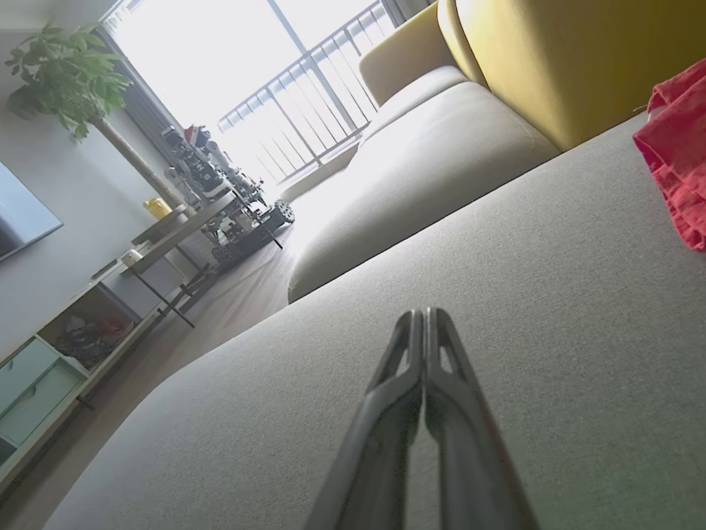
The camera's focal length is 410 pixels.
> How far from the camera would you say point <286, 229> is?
3.25 m
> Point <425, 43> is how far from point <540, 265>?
2.74 m
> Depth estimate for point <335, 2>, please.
3.66 m
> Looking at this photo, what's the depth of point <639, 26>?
0.47 m
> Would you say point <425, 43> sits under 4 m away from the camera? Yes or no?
Yes
